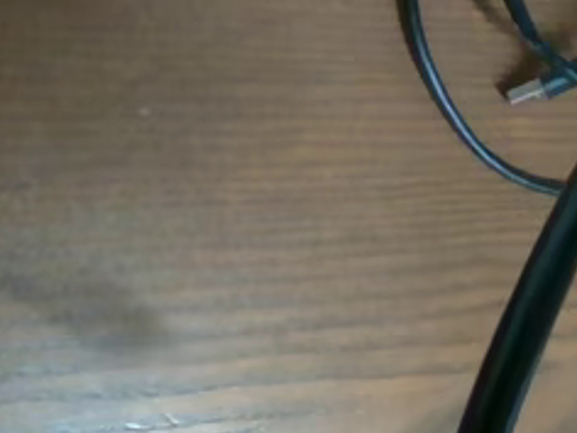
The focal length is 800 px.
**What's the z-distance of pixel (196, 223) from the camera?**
24.4 centimetres

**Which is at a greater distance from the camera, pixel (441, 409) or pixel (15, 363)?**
Pixel (441, 409)

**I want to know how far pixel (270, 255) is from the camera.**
25.1 centimetres

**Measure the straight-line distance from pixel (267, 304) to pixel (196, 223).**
3.3 centimetres

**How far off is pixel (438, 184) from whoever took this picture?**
27.2 centimetres

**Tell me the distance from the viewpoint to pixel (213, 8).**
24.9 centimetres

